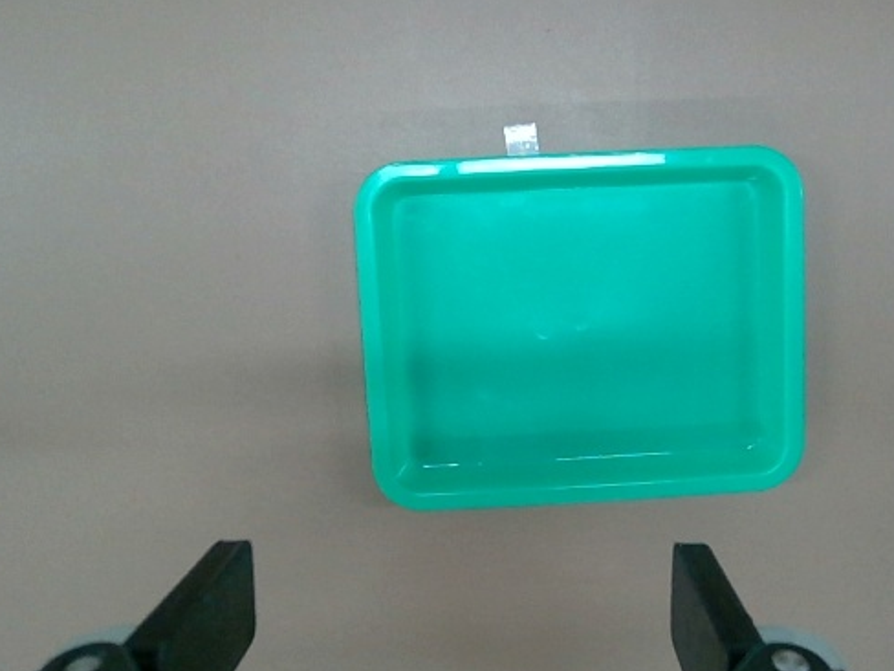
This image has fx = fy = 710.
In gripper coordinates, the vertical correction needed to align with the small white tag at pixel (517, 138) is 14.4 centimeters up.
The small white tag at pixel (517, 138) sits 41.7 centimeters from the gripper's fingertips.
